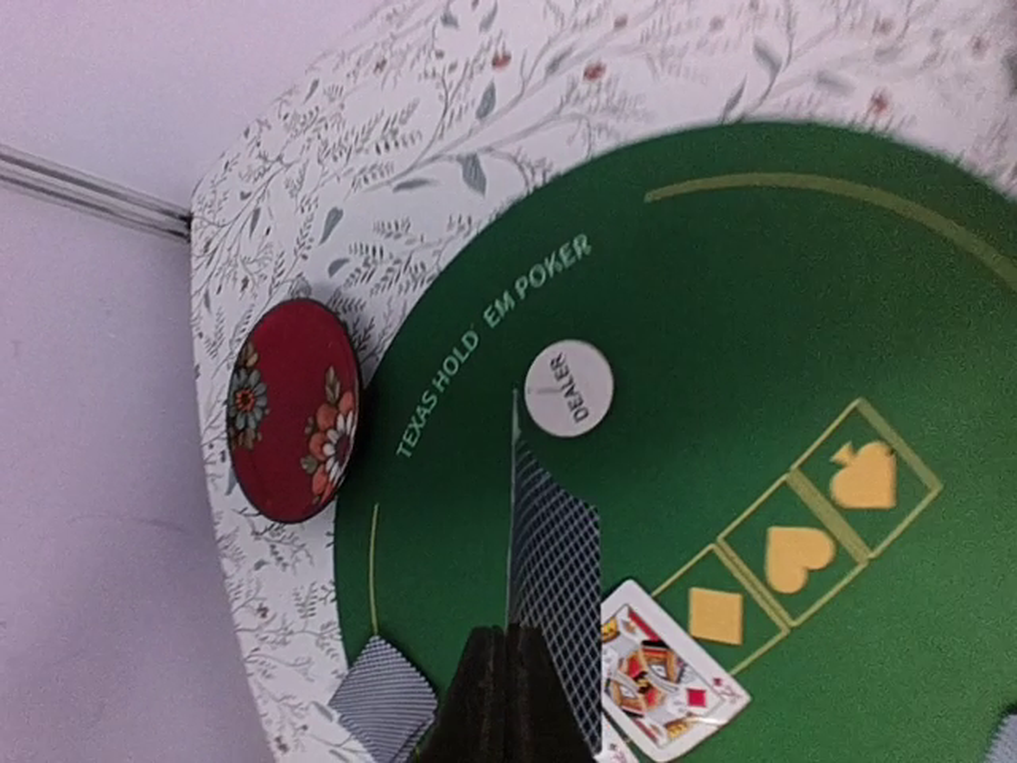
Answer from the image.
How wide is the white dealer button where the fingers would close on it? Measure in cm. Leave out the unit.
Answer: 4.8
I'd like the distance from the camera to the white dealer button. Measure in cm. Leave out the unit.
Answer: 26.5
